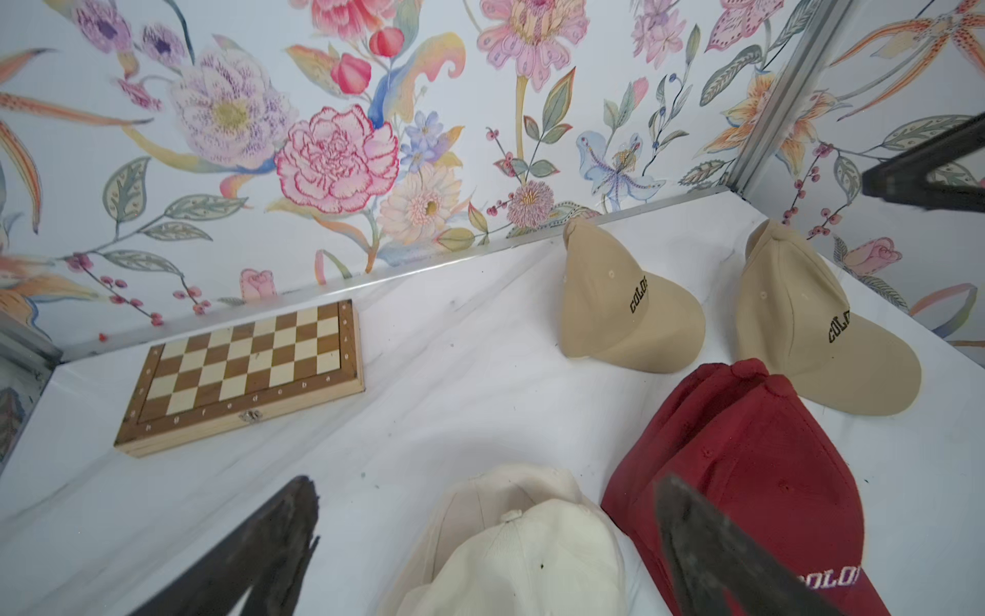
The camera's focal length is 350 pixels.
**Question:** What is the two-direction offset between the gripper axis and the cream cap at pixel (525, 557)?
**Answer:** right: 0.022 m, down: 0.136 m

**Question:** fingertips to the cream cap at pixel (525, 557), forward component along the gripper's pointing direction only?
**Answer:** 0.058 m

